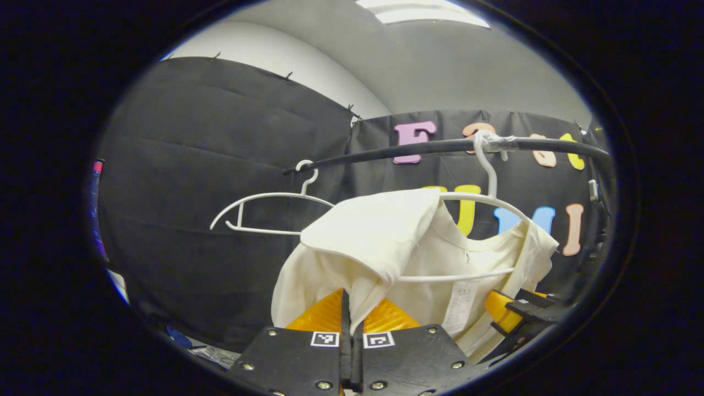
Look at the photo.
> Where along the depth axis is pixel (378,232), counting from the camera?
12.2 cm
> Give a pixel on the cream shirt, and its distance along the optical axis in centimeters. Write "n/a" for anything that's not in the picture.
(385,242), 11.2 cm
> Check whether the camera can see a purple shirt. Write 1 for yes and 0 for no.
0
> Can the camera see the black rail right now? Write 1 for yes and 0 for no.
1
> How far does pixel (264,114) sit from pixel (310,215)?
73.9 cm
